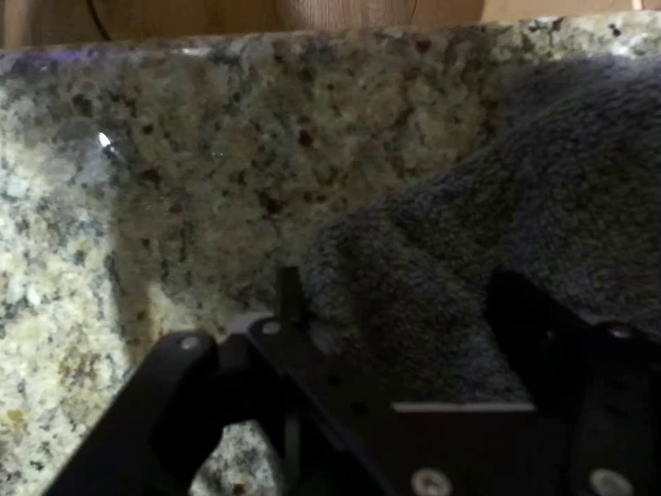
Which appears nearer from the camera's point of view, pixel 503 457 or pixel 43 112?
pixel 503 457

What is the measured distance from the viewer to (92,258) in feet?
0.563

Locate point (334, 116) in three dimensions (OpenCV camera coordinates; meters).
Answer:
(0.001, -0.047, 0.180)

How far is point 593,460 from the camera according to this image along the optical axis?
75mm

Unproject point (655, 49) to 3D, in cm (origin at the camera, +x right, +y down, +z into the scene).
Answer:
(11.5, -7.1, 18.5)

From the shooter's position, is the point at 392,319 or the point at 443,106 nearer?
the point at 392,319

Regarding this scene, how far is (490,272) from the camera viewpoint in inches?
6.37

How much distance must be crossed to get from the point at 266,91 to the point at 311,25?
0.988m

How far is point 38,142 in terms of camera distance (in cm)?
17.8

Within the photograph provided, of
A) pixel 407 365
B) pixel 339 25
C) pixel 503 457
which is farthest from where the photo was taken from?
pixel 339 25

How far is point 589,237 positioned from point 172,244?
5.31 inches

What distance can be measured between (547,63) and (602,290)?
0.272 feet

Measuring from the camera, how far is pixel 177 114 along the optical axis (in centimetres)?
17.9

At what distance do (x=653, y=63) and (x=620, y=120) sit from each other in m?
0.026

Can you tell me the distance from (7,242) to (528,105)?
0.187m

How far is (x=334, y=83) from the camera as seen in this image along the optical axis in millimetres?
182

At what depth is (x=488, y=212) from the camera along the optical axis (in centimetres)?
16.2

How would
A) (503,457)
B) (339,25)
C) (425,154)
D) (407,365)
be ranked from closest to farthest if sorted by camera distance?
(503,457)
(407,365)
(425,154)
(339,25)

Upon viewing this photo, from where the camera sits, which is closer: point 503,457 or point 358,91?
point 503,457

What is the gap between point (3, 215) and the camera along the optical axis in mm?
173

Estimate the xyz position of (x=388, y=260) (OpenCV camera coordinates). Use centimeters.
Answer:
(1.8, 0.4, 15.9)

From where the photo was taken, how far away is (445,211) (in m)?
0.162

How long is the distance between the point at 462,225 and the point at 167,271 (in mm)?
99
